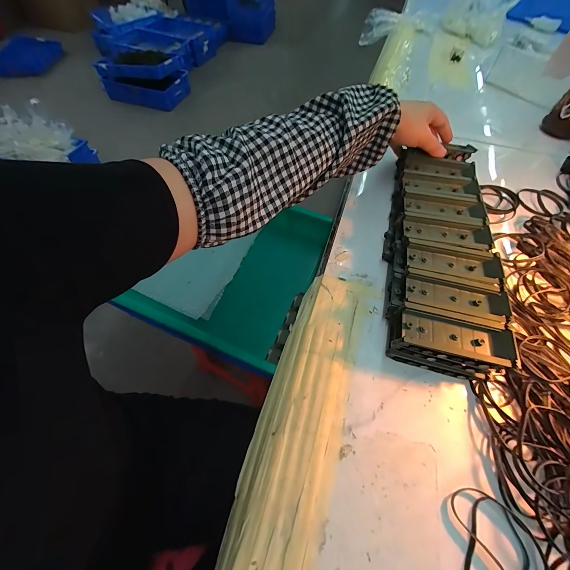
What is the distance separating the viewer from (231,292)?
0.58m

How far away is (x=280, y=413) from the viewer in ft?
0.82

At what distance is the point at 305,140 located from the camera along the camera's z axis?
0.28 meters

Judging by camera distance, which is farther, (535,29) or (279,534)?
(535,29)

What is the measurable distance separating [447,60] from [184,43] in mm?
2108

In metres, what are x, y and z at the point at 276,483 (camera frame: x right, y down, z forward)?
(-0.007, 0.166, 0.217)

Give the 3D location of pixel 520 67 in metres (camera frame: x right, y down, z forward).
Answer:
(0.523, -0.485, 0.579)

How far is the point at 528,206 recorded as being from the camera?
40.8 centimetres

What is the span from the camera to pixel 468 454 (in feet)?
0.78

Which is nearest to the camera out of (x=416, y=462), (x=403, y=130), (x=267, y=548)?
(x=267, y=548)

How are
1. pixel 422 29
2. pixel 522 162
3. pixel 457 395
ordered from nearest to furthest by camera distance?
pixel 457 395 < pixel 522 162 < pixel 422 29

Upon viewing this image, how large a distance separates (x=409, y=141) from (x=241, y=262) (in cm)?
40.2

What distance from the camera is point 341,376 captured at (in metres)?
0.27

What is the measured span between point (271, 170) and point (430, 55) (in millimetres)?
803

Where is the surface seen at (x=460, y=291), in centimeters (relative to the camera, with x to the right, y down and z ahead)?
(18.7, 0.7, 27.8)

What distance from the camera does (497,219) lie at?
0.39 meters

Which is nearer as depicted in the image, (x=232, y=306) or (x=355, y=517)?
(x=355, y=517)

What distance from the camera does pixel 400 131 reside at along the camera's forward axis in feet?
1.11

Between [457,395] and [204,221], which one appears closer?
[204,221]

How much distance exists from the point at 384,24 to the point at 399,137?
0.73m

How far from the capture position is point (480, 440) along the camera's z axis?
0.24 metres

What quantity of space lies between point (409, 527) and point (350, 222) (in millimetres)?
340

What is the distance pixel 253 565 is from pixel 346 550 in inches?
2.84
